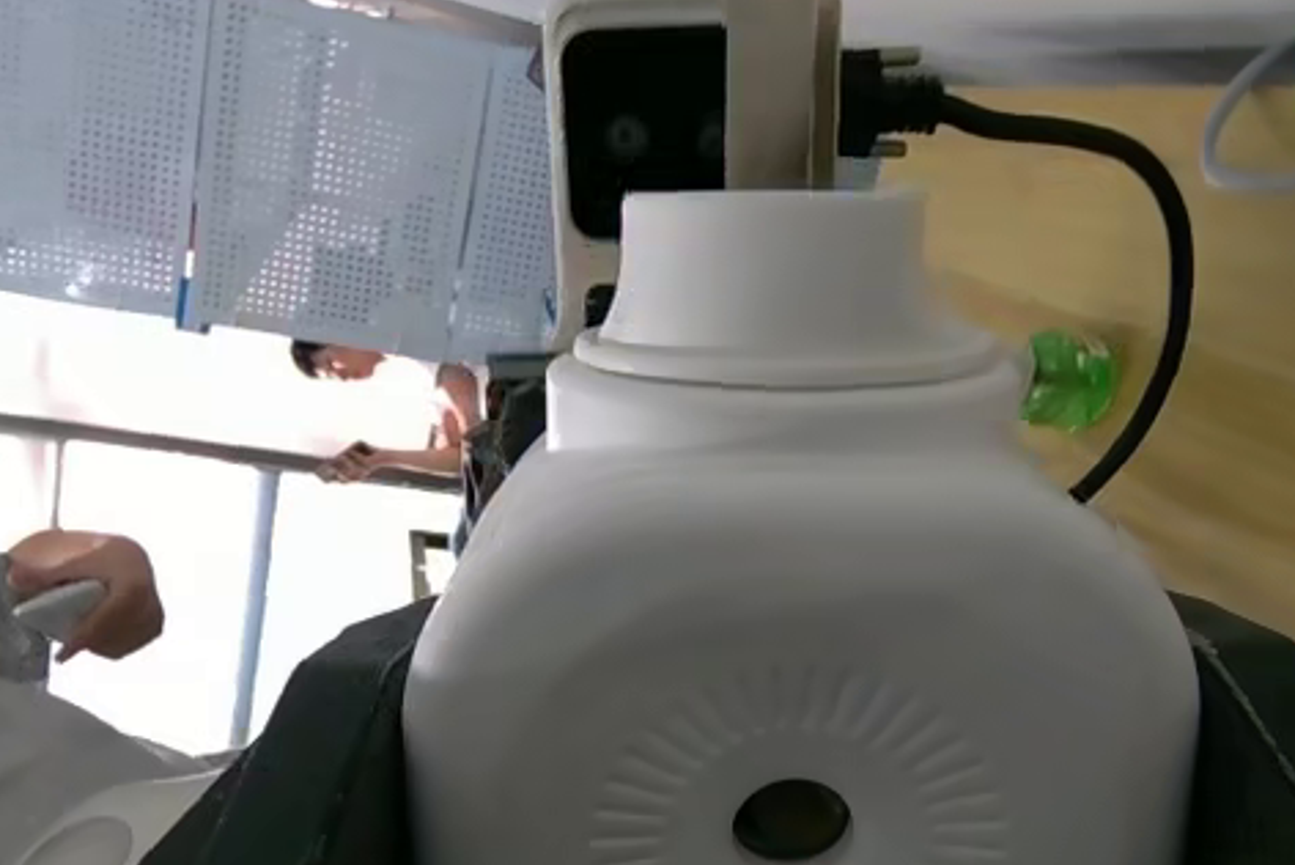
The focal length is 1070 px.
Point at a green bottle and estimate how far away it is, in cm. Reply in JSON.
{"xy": [1071, 396], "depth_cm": 47.8}
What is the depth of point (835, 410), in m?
0.072
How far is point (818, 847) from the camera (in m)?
0.080
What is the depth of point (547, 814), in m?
0.074
